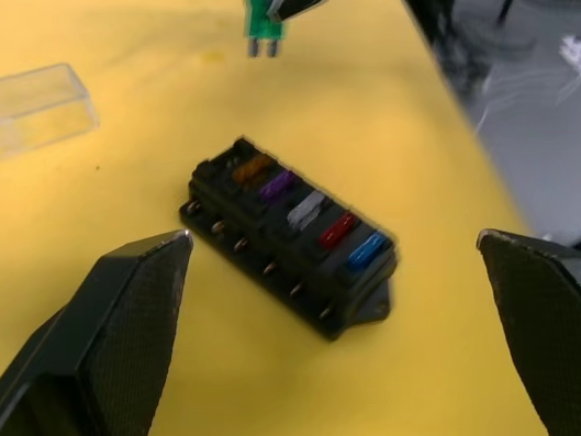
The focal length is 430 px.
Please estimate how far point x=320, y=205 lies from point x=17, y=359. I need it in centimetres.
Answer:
13 cm or so.
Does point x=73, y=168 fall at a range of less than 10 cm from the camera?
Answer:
No
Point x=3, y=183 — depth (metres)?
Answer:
The depth is 0.20 m.
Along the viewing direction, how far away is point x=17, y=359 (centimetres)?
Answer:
6 cm.
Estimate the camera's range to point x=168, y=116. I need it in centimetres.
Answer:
Point x=168, y=116 sits about 24 cm away.
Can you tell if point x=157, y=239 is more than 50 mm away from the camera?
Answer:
Yes
